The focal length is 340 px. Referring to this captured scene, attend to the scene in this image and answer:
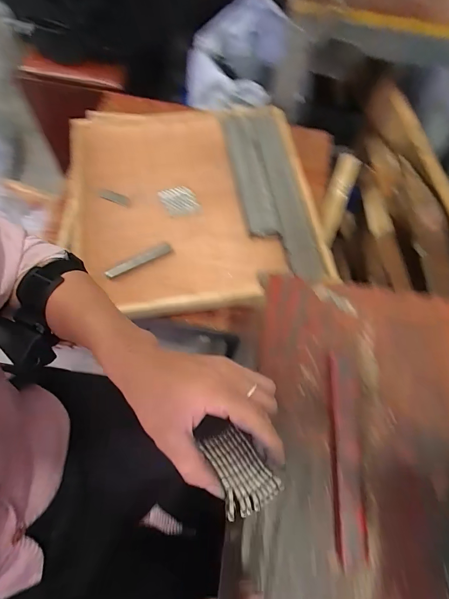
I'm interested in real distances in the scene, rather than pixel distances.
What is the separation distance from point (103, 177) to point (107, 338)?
1.434 feet

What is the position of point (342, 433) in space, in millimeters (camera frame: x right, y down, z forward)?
(94, 107, 270)

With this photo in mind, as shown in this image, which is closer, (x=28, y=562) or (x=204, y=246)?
(x=28, y=562)

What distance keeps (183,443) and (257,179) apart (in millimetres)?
506

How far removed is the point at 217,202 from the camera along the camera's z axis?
1.974 ft

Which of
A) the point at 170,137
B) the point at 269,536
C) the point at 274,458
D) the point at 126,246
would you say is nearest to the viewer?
the point at 274,458

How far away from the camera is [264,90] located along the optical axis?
2.928ft

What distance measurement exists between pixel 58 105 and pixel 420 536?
3.922 ft

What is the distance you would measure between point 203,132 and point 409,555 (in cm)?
67.8

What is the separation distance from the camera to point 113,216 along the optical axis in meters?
0.568

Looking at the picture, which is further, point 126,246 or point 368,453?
point 126,246

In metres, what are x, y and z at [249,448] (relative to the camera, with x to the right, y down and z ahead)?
(0.018, 0.108, 0.245)

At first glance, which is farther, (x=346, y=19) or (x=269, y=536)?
(x=346, y=19)

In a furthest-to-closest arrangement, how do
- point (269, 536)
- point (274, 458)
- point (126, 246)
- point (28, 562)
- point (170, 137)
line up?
point (170, 137) > point (126, 246) > point (28, 562) > point (269, 536) > point (274, 458)

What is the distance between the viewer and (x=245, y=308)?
1.858 feet

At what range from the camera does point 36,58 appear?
3.176 feet

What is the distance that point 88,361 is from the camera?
510 millimetres

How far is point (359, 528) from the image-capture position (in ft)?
0.821

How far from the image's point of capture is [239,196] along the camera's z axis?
606mm

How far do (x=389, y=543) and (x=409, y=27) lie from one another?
72.4 centimetres

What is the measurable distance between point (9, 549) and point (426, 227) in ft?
1.887

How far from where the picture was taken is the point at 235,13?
93.1cm

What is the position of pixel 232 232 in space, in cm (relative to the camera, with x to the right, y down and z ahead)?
(1.3, -11.4, 57.8)
